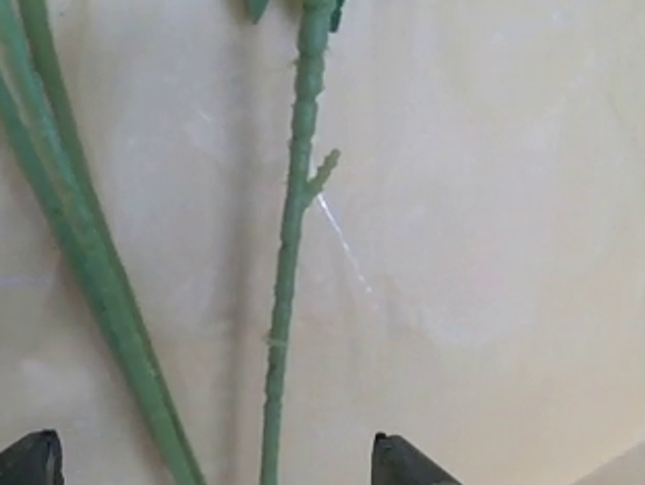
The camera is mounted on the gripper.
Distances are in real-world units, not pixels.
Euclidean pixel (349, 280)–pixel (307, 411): 3.9 centimetres
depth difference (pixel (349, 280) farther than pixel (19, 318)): 3.4 centimetres
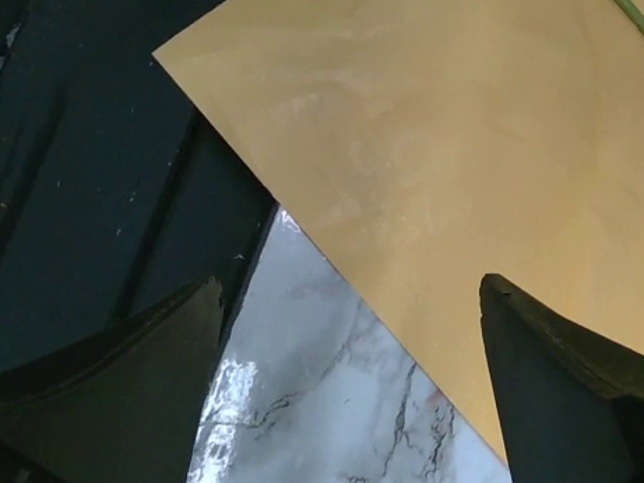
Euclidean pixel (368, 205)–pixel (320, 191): 2.0 centimetres
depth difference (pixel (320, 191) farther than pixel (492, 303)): 8.2 centimetres
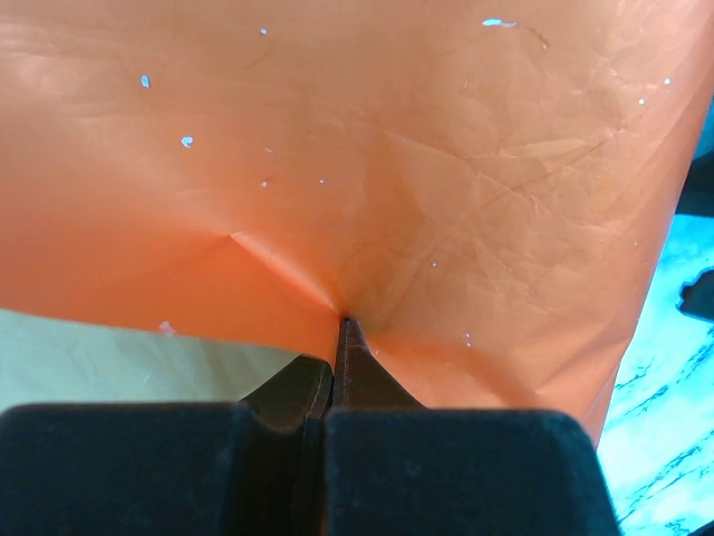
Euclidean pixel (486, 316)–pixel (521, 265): 2.3 centimetres
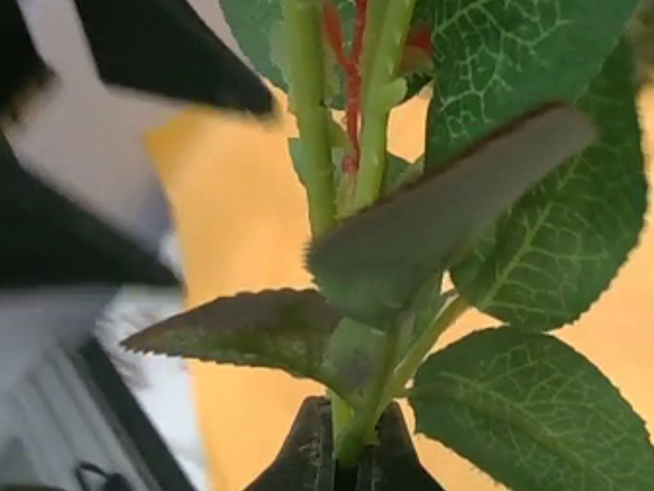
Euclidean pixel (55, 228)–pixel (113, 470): 50.8 centimetres
